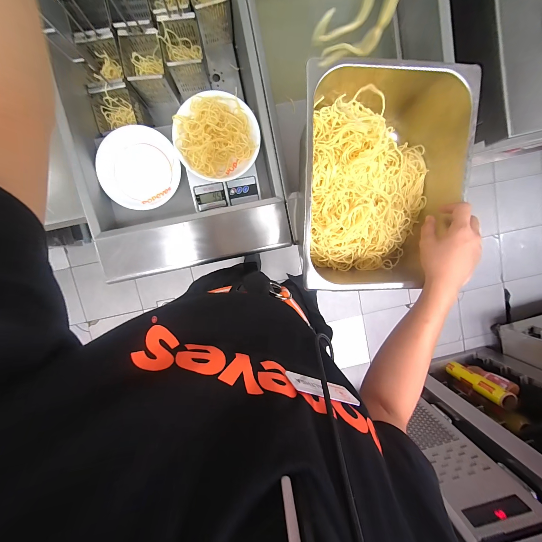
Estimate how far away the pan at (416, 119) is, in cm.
40.2
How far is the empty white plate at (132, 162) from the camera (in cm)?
53.2
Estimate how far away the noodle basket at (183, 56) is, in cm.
60.2
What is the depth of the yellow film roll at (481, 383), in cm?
129.1
